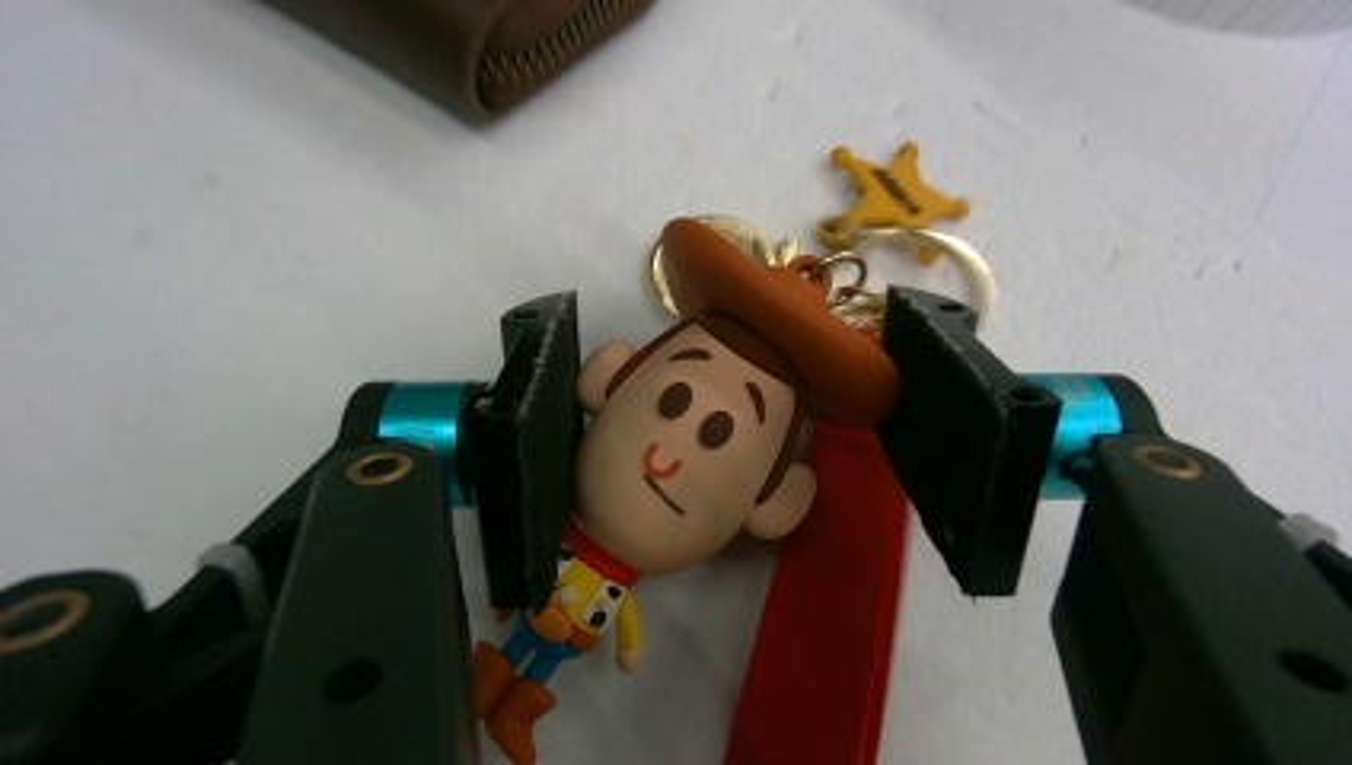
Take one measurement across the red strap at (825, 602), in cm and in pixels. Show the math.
Physical span ≈ 1.8 cm
Edges: (769, 591), (894, 616)
Apparent span = sqrt((894 - 769)^2 + (616 - 591)^2) = 127 px
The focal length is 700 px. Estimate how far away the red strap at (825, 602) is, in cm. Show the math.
Distance from the camera = focal length * physical span / apparent span = 700 * 1.8 / 127 = 9.9 cm
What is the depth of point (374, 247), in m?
0.119
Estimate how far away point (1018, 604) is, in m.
0.110
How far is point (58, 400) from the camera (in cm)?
10.2
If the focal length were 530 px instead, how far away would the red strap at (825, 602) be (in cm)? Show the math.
Distance from the camera = focal length * physical span / apparent span = 530 * 1.8 / 127 = 7.5 cm
